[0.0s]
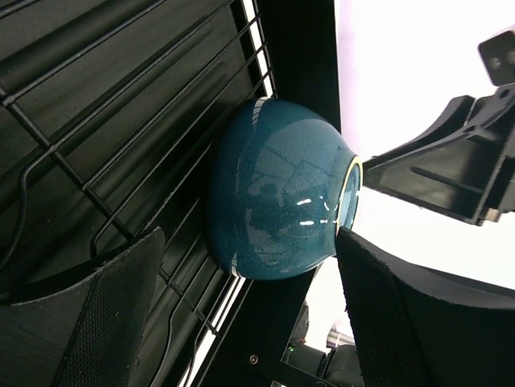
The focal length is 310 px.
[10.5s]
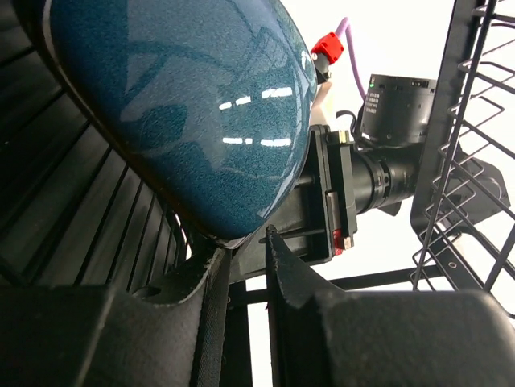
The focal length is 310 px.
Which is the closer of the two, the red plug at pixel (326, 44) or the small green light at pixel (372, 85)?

red plug

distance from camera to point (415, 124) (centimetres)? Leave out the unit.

25.4

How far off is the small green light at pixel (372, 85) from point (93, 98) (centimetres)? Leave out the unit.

24.5

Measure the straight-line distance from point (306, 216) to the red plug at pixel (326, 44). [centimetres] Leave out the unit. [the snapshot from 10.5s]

12.5

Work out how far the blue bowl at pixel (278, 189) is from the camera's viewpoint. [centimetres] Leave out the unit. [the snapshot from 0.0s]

17.9

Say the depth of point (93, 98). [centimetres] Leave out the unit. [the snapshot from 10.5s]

8.0

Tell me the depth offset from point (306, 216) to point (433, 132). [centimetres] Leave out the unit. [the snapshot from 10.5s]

3.4

